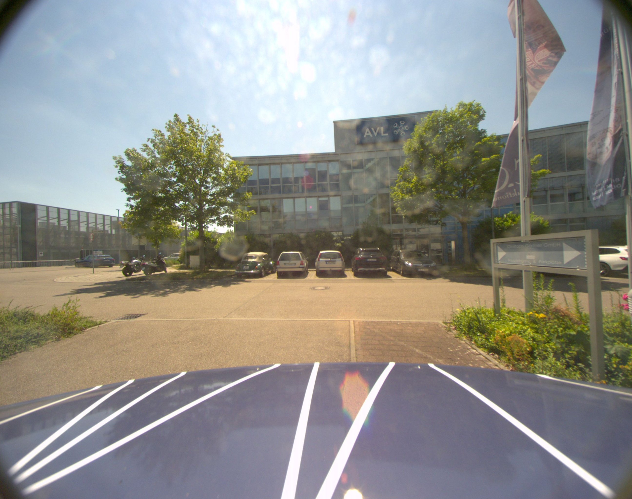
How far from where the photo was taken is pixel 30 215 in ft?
102

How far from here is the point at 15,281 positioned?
45.1 feet

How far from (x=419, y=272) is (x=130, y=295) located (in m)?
13.0

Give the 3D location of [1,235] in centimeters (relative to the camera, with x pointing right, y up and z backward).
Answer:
(-4361, 233, -3062)

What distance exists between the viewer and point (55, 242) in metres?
33.6

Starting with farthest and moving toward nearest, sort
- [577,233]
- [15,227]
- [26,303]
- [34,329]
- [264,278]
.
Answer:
[15,227] → [577,233] → [264,278] → [26,303] → [34,329]

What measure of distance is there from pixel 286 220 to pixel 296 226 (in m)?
1.17

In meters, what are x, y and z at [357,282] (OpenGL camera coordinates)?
(2.05, -1.55, -11.37)

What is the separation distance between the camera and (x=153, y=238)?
2263cm

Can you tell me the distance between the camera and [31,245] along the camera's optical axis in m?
31.1

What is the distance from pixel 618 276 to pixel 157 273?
1046 inches

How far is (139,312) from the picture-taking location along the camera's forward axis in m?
6.40

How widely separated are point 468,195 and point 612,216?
53.3 feet

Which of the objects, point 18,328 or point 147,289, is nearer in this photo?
point 18,328

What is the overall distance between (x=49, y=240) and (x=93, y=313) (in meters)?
42.8

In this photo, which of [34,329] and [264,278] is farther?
[264,278]

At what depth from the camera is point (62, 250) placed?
3439cm

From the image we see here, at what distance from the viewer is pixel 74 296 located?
28.6ft

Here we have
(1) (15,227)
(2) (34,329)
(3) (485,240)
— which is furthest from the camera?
(1) (15,227)

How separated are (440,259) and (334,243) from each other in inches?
450

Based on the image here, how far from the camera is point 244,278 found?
13.5 m

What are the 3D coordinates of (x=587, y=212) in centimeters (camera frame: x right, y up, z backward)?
(2286, 336, -1879)
